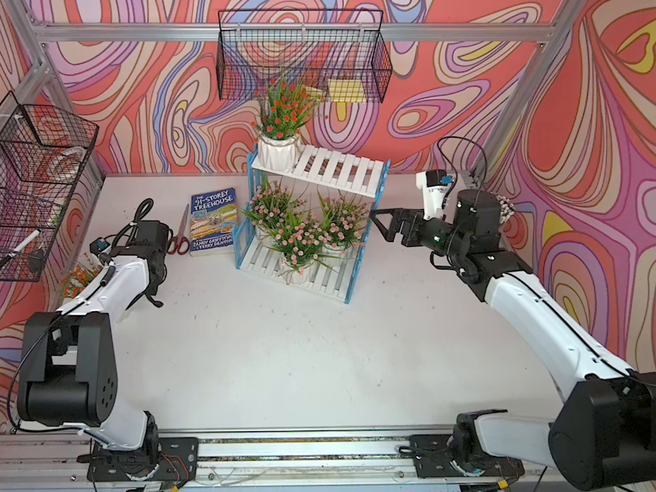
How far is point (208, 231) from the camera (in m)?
1.056
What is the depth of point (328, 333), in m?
0.909
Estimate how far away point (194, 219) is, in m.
1.085
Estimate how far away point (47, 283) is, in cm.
98.9
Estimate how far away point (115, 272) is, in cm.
59.2
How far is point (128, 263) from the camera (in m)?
0.623
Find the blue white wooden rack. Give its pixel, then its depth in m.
(306, 227), 0.882 m
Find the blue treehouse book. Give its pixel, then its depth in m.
(214, 228), 1.067 m
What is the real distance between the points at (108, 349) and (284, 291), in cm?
54.2
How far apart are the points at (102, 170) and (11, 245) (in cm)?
52.8
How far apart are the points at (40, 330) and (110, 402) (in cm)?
12.2
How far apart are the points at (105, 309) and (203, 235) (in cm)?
55.2
